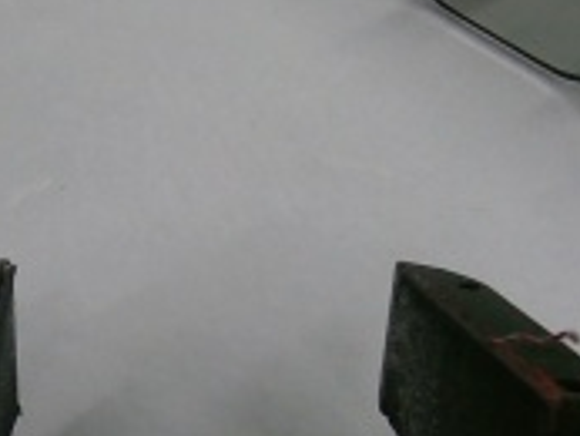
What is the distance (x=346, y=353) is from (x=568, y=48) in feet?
0.31

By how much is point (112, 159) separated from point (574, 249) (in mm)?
92

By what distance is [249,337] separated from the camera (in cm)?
12.7

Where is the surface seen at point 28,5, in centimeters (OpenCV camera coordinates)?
(-6.6, -5.4, 17.8)

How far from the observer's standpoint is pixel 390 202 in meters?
0.15

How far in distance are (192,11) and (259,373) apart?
0.333 feet

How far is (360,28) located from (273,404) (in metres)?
0.11

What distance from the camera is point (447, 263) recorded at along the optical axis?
14.6cm

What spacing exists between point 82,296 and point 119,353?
1.3 cm

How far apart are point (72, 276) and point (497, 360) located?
7.9 cm

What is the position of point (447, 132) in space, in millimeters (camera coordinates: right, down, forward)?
(32, -18, 170)

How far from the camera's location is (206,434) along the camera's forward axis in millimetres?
114

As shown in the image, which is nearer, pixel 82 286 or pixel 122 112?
pixel 82 286

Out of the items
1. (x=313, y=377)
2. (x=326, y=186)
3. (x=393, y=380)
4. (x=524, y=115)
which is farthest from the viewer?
(x=524, y=115)

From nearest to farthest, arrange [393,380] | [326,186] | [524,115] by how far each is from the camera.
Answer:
[393,380]
[326,186]
[524,115]

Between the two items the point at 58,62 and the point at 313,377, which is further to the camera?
the point at 58,62

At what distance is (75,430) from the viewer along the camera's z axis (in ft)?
0.36

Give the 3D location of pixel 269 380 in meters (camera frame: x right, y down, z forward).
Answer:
(-0.004, 0.027, 0.122)

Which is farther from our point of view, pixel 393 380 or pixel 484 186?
pixel 484 186

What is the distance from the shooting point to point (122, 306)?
0.13m

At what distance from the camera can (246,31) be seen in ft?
0.60

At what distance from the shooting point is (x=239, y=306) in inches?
5.14

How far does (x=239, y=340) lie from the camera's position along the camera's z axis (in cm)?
12.6
